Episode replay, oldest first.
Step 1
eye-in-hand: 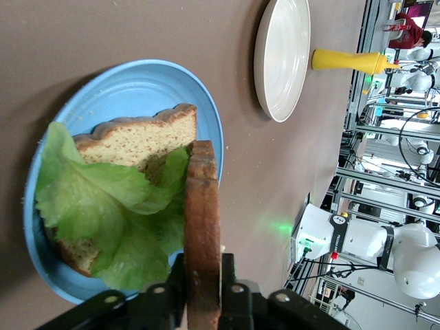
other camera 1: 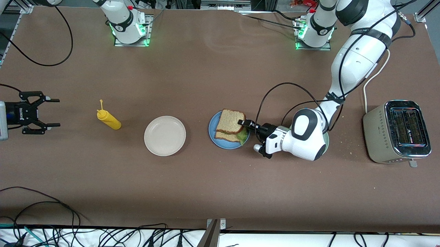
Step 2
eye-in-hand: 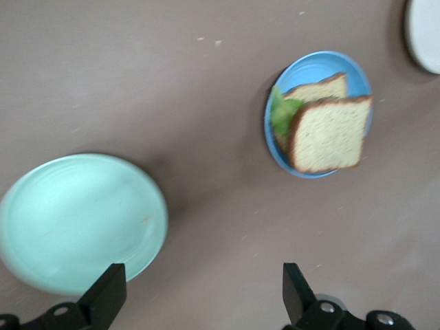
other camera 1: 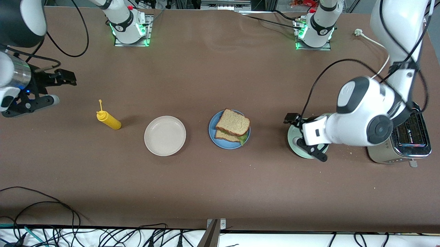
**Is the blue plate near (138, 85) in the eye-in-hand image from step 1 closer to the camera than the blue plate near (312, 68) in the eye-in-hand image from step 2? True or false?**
true

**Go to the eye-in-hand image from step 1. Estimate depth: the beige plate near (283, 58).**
45.7 centimeters

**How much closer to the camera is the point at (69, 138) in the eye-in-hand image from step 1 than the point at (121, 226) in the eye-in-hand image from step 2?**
22.5 centimeters

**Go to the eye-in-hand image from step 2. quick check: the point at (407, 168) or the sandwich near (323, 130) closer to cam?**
the sandwich near (323, 130)

